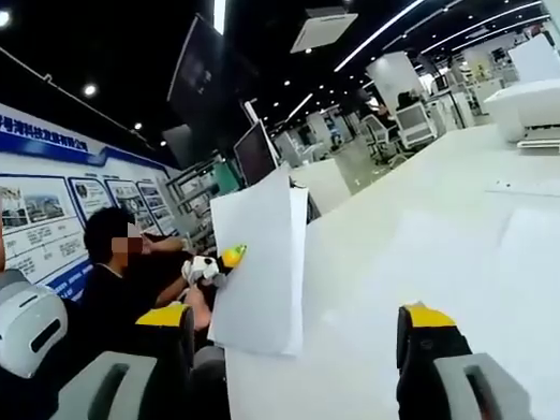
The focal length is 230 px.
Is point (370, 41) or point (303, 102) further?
point (303, 102)

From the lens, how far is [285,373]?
29.8 centimetres

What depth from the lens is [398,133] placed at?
2940mm

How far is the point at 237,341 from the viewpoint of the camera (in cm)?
41.3

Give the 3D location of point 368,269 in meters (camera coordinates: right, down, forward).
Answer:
(0.189, 0.128, 0.449)

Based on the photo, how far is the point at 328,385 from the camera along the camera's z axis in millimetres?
242

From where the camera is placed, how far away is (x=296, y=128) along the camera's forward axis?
5.186 metres

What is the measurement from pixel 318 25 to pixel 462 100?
8.986ft

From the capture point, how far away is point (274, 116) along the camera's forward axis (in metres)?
5.148

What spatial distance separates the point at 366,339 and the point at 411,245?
0.805 ft

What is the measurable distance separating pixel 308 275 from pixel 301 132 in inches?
200.23

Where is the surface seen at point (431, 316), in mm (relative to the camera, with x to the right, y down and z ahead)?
(70, 51, 80)

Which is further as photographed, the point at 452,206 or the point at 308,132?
the point at 308,132

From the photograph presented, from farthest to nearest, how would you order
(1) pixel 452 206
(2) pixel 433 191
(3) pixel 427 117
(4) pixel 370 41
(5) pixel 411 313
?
1. (4) pixel 370 41
2. (3) pixel 427 117
3. (2) pixel 433 191
4. (1) pixel 452 206
5. (5) pixel 411 313

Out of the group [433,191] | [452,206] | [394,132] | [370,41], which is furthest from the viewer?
[370,41]

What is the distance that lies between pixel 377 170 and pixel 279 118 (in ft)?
8.649

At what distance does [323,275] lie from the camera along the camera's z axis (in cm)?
52.3

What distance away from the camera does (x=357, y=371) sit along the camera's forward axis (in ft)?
0.793

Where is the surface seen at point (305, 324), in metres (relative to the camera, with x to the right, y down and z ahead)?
(0.046, 0.221, 0.393)

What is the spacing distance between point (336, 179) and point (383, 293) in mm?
1804

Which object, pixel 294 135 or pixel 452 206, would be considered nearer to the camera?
pixel 452 206

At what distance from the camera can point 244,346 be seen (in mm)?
399

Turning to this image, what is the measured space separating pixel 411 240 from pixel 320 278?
233mm
